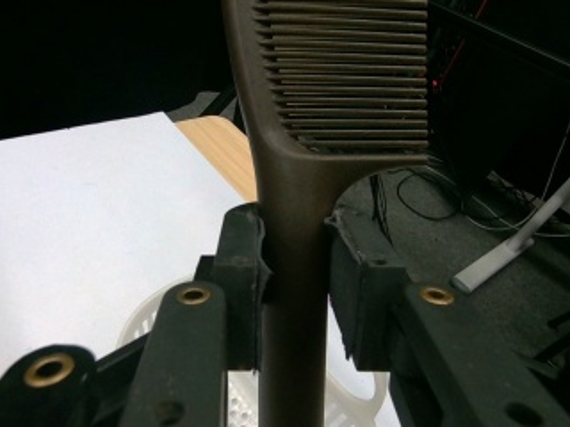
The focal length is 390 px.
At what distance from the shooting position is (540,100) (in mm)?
1246

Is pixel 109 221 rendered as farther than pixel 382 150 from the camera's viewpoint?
Yes

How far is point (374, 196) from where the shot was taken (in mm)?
1497

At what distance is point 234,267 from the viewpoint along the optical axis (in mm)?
74

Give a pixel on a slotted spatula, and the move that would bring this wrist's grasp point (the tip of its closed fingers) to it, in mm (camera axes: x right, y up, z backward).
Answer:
[335, 80], offset (10, 37, 22)

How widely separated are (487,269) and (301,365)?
1.459 m

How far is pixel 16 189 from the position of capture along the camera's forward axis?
1.155 feet

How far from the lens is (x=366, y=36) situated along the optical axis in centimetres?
9.2

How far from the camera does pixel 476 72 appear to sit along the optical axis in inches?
59.16

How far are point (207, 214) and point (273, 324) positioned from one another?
0.999 feet

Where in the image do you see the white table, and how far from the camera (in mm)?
[18, 232], 319 mm

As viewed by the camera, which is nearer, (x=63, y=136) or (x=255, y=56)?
(x=255, y=56)

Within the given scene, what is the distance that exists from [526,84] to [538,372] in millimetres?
1484

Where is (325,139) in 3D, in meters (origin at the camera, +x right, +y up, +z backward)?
(0.009, 0.017, -0.091)

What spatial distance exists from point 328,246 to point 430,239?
4.863 ft

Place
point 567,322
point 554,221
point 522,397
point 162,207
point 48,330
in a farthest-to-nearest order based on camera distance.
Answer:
point 554,221, point 567,322, point 162,207, point 48,330, point 522,397

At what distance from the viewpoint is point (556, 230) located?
1564 mm

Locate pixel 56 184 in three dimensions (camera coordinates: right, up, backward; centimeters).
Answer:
(-22.7, 2.9, -36.9)

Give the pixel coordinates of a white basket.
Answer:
(143, 328)

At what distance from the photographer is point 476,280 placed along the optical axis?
1.324 m
